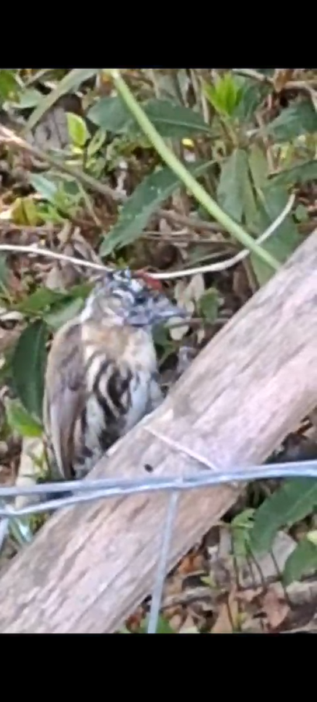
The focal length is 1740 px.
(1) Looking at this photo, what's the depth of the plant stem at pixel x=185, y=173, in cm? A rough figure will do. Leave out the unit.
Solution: 64
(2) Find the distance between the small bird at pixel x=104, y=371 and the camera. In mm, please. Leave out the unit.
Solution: 705
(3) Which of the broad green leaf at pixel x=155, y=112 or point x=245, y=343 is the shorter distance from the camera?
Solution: point x=245, y=343
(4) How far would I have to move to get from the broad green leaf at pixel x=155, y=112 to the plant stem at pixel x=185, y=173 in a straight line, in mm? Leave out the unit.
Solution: 25
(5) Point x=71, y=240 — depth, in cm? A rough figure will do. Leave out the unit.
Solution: 78
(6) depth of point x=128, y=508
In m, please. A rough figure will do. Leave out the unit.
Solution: 0.52
